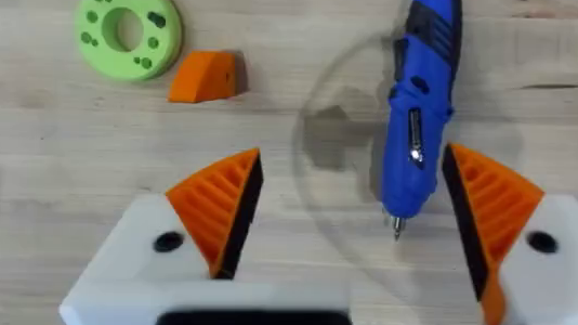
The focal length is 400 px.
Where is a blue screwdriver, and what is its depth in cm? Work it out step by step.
Location: (429, 46)
Edge pixels: (389, 102), (453, 109)
Size in pixels = √((453 - 389)² + (109 - 102)²) = 64 px
True size ≈ 5.3 cm
Distance from the camera = focal length × true size / size in pixels = 400 × 5.3 / 64 = 33.1 cm
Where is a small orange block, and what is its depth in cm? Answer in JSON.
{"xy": [205, 78], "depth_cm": 29.4}
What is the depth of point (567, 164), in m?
0.360
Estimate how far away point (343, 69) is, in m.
0.358
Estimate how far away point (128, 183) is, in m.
0.387
